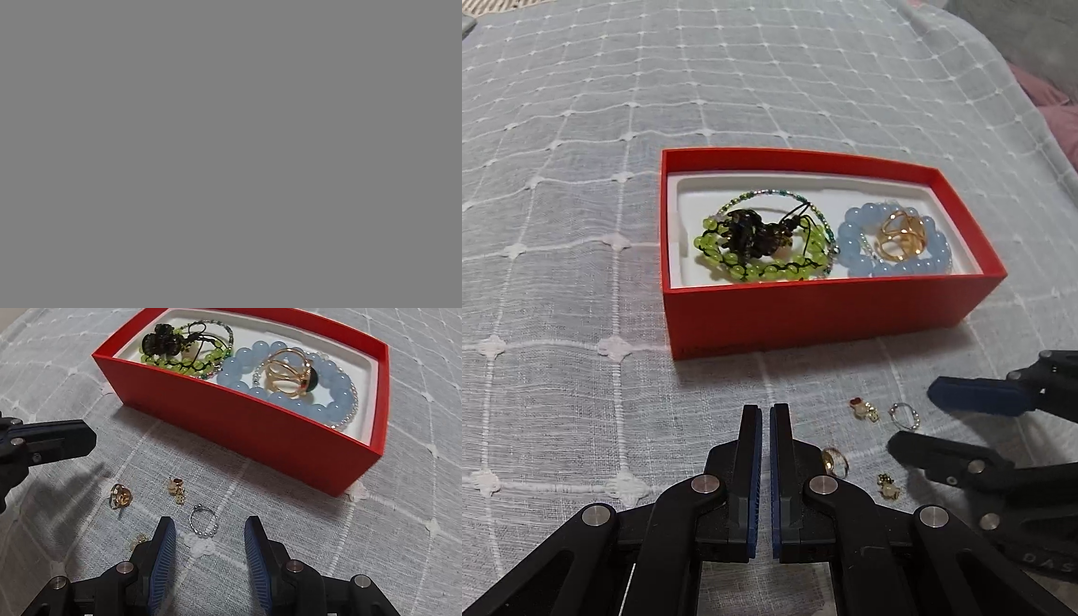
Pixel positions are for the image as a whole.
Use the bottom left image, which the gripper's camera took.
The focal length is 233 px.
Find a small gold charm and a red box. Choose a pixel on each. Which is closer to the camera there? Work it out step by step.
Small gold charm: pixel (173, 490), depth ~ 13.7 cm
Red box: pixel (255, 431), depth ~ 11.2 cm
Comparison: 11.2 < 13.7
Closer to the camera: red box
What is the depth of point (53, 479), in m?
0.150
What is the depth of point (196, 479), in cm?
13.9
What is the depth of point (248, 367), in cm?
13.0
